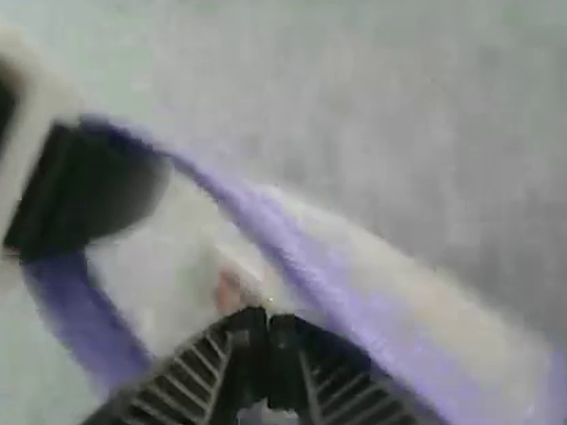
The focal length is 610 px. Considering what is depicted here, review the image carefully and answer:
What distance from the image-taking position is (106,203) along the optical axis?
5.75 inches

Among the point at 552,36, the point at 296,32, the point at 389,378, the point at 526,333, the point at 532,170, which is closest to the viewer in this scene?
the point at 389,378

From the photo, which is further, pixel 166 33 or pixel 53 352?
pixel 166 33

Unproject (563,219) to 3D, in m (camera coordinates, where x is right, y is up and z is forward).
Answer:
(0.145, -0.004, 0.311)

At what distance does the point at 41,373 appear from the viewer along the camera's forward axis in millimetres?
328

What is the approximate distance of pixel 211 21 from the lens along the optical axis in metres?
0.473

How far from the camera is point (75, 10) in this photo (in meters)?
0.519

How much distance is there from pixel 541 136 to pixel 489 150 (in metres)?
0.030

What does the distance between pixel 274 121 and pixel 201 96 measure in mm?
62

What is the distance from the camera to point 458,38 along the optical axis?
40.5cm

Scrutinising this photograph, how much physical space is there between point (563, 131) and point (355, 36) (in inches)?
6.25

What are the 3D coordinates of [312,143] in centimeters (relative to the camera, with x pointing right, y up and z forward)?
(1.8, 4.2, 37.9)

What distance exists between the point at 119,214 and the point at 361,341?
0.230ft

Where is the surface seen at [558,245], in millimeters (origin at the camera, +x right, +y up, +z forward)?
(139, -17, 303)

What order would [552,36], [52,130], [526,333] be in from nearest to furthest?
[52,130] → [526,333] → [552,36]

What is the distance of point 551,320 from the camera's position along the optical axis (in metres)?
0.282

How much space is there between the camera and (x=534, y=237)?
0.309 m

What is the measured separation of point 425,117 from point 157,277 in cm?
18.4

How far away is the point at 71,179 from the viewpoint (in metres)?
0.134

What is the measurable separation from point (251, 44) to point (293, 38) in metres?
0.031

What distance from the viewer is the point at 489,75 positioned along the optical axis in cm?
38.0

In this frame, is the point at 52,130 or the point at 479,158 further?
the point at 479,158

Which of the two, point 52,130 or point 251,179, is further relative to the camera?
point 251,179
